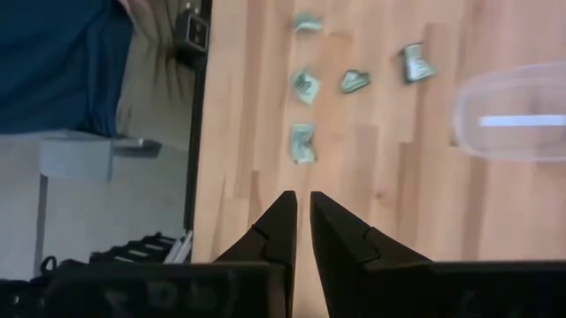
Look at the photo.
Relative to where the hand is now, is the white strip near (523, 120) left or right?
right
If the gripper moves 60 cm in the direction it points, is it still short of the white strip near (523, 120), or not?
No
